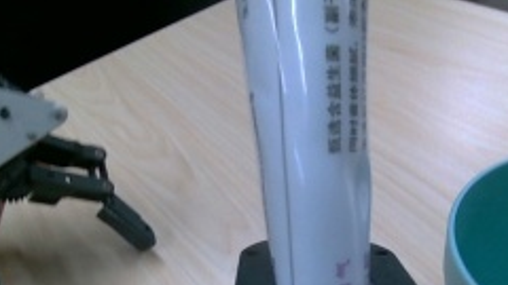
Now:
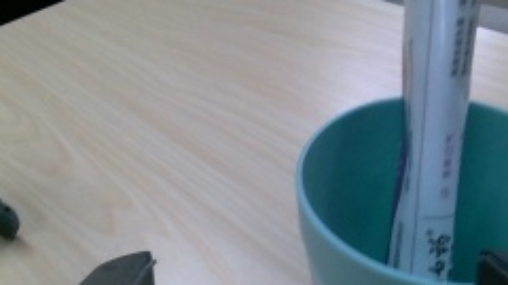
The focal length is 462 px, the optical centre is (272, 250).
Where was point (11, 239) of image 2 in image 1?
[143, 252]
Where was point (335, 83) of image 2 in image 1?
[455, 108]
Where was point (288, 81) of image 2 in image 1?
[405, 104]
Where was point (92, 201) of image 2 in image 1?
[212, 220]
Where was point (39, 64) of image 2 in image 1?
[167, 81]
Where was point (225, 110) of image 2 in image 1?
hidden
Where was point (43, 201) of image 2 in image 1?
[170, 217]
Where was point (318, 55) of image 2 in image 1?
[438, 77]
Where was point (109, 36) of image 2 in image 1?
[230, 54]
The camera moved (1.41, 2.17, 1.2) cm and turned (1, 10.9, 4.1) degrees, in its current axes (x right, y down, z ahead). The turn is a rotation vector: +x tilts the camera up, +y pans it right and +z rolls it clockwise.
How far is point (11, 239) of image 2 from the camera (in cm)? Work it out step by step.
Match in image 1: (143, 252)
Lens distortion: small
With the camera's turn undone = (143, 252) rotated by (-1, -10.9, -4.1) degrees = (42, 274)
Disparity in y = 274 − 239 = 35 px
Pixels from centre = 274 − 250 = 24 px
Depth = (focal length × move down − pixels from centre × move ahead) / disparity = (462 × 2.17 − 24 × 1.2) / 35 = (1002.54 − 28.8) / 35 = 973.74 / 35 = 27.8 cm
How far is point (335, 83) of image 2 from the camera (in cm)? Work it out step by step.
Match in image 1: (455, 108)
Lens distortion: small
With the camera's turn undone = (455, 108) rotated by (-1, -10.9, -4.1) degrees = (349, 115)
Disparity in y = 115 − 83 = 32 px
Pixels from centre = 115 − 250 = -135 px
Depth = (focal length × move down − pixels from centre × move ahead) / disparity = (462 × 2.17 − (-135) × 1.2) / 32 = (1002.54 − (-162)) / 32 = 1164.54 / 32 = 36.4 cm
